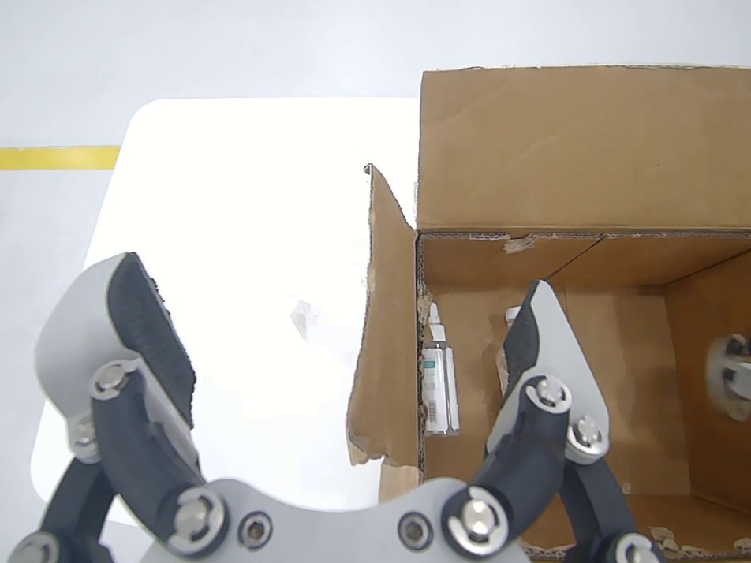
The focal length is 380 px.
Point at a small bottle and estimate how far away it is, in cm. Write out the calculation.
Position in the image: (439, 361)
Edges: (432, 302), (443, 436)
Size in pixels = √((443 - 432)² + (436 - 302)²) = 134 px
Real size ≈ 14.4 cm
Depth = focal length · real size / size in pixels = 380 · 14.4 / 134 = 40.8 cm
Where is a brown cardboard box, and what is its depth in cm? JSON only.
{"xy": [653, 193], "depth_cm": 28.0}
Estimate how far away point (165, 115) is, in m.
0.592
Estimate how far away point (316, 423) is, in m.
0.433
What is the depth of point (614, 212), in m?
0.291
